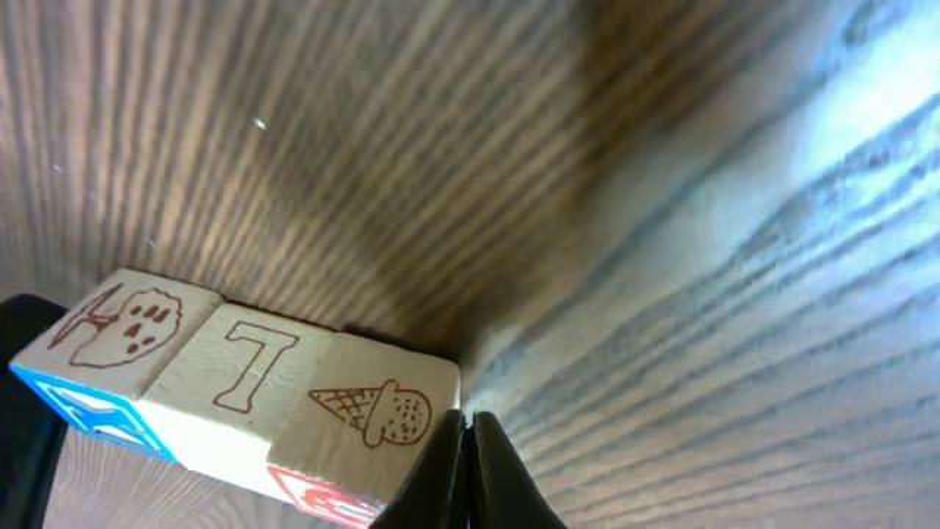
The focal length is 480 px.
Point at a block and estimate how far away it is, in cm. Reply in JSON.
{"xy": [93, 362], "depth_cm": 9.8}
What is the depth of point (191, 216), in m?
0.099
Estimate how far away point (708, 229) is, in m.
0.067
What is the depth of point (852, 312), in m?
0.069
